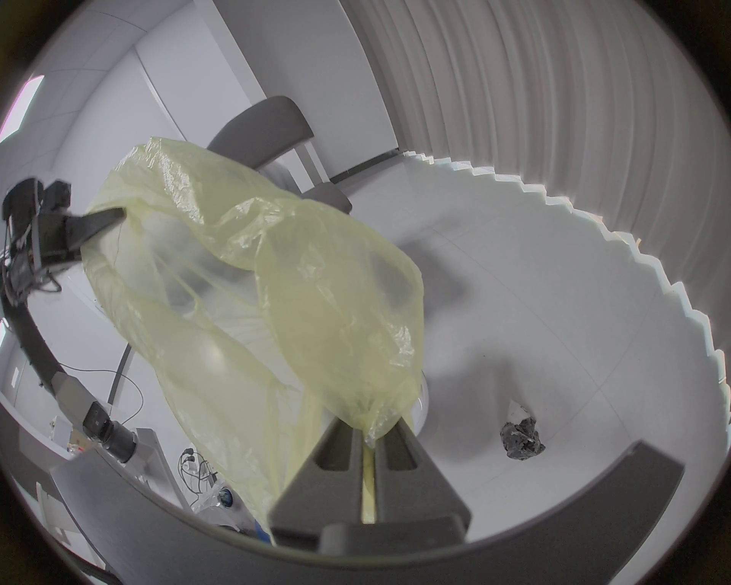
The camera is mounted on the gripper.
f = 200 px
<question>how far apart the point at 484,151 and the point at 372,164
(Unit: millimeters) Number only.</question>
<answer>1399</answer>
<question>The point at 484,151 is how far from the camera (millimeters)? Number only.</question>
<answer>1041</answer>
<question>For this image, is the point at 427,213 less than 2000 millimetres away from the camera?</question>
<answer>Yes.</answer>
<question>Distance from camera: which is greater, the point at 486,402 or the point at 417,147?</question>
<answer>point at 417,147</answer>
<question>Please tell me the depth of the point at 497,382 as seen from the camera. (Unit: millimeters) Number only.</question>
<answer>445</answer>
